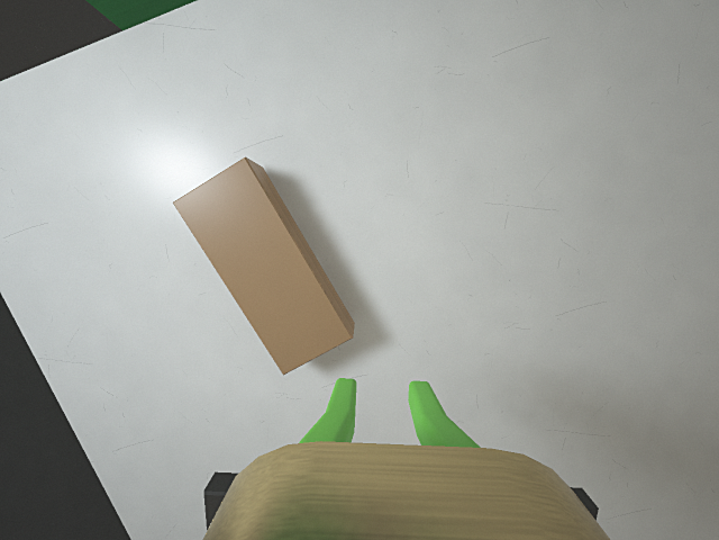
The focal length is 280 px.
the block distance from fingertips ... 11.8 cm.
gap fingertips the spot at pixel 708,189 ... 29.6 cm.
TCP to the spot at pixel 48,350 along tool axis ... 11.0 cm.
forward gap from the fingertips along the tool axis to the spot at pixel 415,30 ... 11.7 cm.
finger alignment to the spot at pixel 415,30 ... Right: 2.8 cm, then up: 20.9 cm.
left/right shift for the spot at pixel 48,350 ... Left: 28.3 cm.
